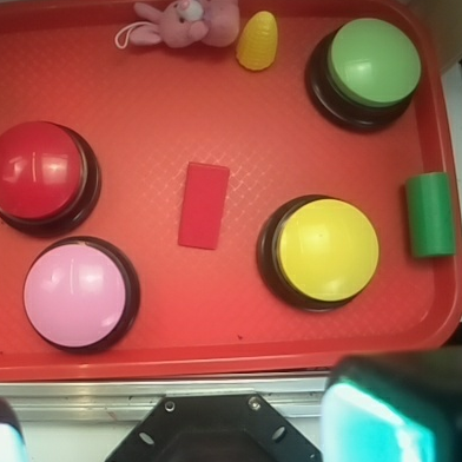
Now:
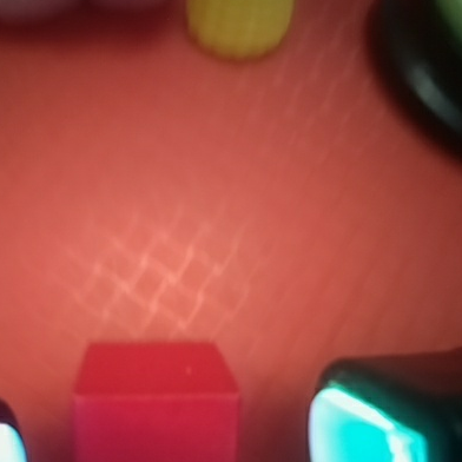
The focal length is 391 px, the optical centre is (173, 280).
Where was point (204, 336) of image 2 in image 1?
[222, 165]
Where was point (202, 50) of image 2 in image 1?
[239, 66]
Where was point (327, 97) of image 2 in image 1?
[283, 90]
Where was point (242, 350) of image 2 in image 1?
[234, 171]
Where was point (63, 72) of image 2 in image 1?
[188, 69]
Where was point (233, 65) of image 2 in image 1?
[250, 73]
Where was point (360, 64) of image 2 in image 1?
[300, 77]
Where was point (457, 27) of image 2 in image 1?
[329, 70]
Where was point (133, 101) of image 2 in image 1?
[211, 84]
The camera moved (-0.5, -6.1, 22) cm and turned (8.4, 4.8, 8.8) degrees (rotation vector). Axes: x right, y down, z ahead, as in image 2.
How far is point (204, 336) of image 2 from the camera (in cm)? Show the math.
In image 1: (222, 165)
Lens distortion: small
Corrected for the turn = (222, 165) rotated by (-8.4, -4.8, -8.8) degrees = (175, 222)
Parallax in y = 222 − 336 = -114 px
Pixels from centre = 222 − 280 = -58 px
Depth = (focal length × move down − pixels from centre × move ahead) ÷ parallax = (391 × (-6.1) − (-58) × 22) ÷ (-114) = (-2385.1 − (-1276)) ÷ (-114) = -1109.1 ÷ (-114) = 9.7 cm
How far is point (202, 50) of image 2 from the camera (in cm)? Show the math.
In image 1: (239, 66)
Lens distortion: too large to triangulate
Depth by eye ≈ 11.5 cm
